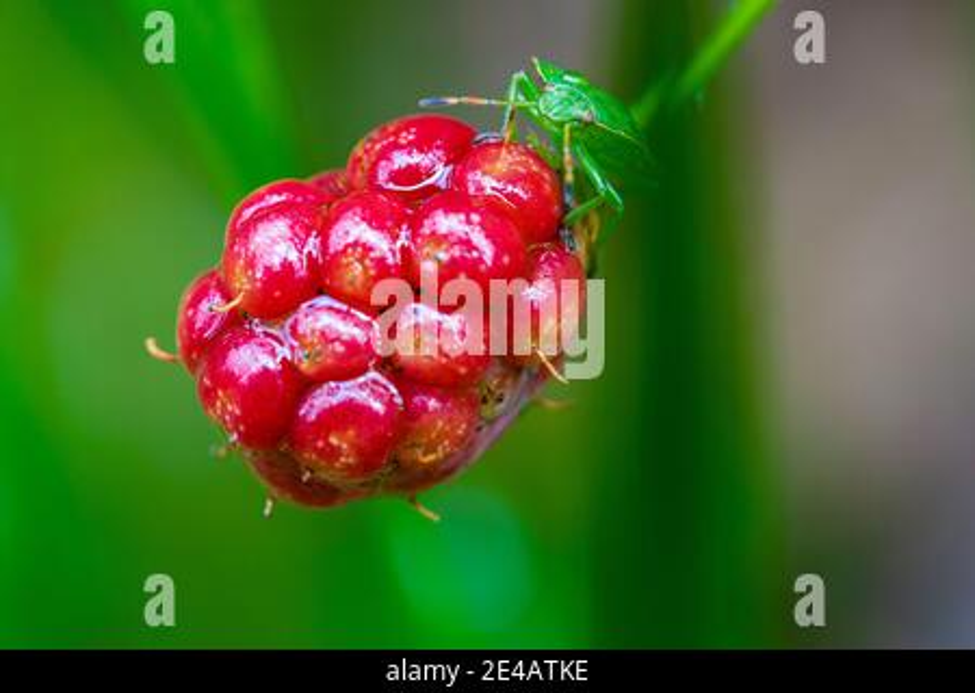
Prompt: Wider than 0.73 centimetres? I mean the red raspberry at (330, 323).
Response: yes

Prompt: Where along the depth axis is the red raspberry at (330, 323), counting from the camera?
Response: In this image, the depth of the red raspberry at (330, 323) is roughly 8.4 centimetres.

